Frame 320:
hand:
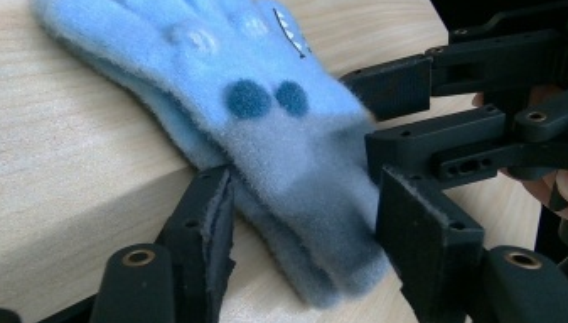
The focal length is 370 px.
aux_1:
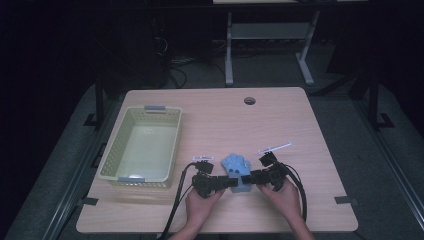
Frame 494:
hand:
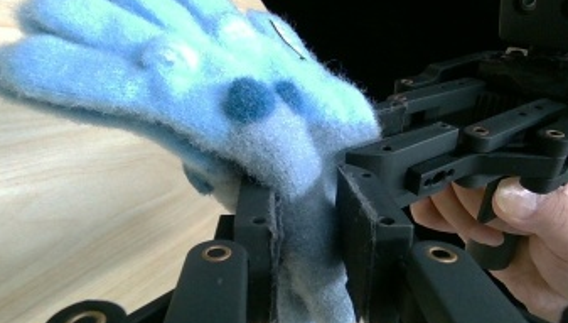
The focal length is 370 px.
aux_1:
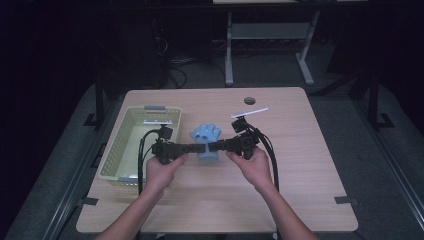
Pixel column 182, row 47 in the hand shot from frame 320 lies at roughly 9.8 cm from the camera.
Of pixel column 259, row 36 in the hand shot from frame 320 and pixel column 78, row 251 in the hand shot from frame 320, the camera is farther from pixel column 259, row 36 in the hand shot from frame 320.
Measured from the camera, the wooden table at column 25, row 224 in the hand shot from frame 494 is 18.0 cm away.
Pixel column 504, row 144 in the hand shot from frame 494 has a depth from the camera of 12.8 cm.
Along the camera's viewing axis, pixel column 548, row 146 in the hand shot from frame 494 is 12.1 cm out.
